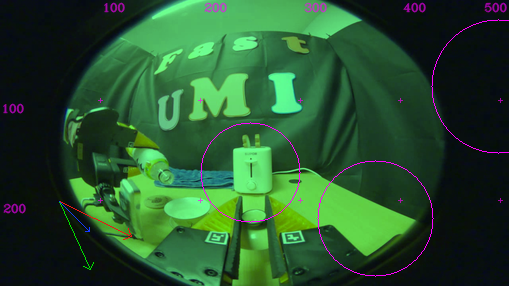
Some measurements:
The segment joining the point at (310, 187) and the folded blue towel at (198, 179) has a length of 18.9 inches.
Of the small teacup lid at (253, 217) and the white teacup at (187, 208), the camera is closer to the small teacup lid.
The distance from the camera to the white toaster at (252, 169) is 16.5 inches.
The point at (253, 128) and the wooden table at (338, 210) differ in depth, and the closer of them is the wooden table at (338, 210).
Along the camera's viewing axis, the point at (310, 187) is 18.1 inches out.
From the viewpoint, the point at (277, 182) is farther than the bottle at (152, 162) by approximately 13.6 inches.
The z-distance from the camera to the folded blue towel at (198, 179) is 20.0 inches.
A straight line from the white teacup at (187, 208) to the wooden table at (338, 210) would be 14.5 inches long.
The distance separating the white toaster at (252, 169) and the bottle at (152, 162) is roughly 12.0 inches.
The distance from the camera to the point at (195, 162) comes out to 30.9 inches.
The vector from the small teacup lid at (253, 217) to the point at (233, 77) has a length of 33.9 inches.
